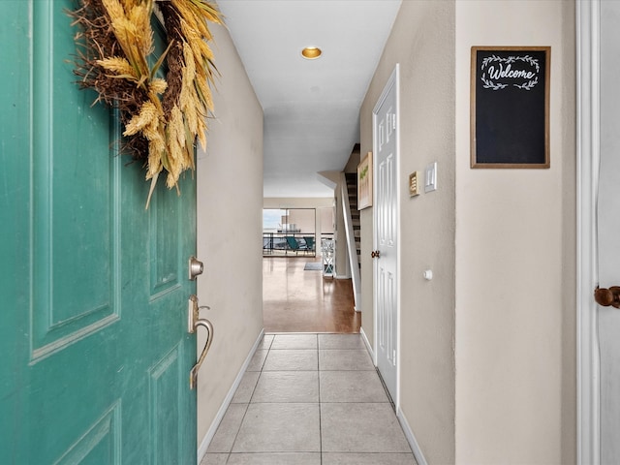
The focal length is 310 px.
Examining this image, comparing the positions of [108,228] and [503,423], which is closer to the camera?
[108,228]

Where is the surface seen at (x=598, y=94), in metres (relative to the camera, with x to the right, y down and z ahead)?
(0.92, -0.44, 1.01)

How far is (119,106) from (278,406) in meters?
1.96

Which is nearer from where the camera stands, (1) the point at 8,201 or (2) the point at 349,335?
(1) the point at 8,201

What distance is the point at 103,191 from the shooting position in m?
0.64

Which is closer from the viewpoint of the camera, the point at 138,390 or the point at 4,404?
the point at 4,404

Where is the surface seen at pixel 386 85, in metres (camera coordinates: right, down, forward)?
(0.52, -1.00, 2.14)

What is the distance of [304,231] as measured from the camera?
14.6m

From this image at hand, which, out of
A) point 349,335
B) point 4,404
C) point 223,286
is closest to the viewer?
point 4,404

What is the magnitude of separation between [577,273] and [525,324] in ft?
0.81

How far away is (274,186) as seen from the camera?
9.30 meters

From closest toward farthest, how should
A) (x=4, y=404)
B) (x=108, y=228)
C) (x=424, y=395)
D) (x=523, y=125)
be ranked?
(x=4, y=404), (x=108, y=228), (x=523, y=125), (x=424, y=395)

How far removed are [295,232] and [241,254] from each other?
12086 millimetres

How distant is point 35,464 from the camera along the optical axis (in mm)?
481

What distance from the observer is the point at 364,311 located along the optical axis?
3.17m

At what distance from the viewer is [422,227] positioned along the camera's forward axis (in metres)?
1.50

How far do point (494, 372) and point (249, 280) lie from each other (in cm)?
196

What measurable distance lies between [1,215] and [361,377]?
7.91 ft

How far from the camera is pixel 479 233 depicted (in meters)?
1.16

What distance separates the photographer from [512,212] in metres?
1.16

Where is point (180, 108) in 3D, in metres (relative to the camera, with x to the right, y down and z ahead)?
(-0.31, -0.29, 0.75)

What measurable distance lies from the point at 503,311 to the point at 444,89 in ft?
2.89

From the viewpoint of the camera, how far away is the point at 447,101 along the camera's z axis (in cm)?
123
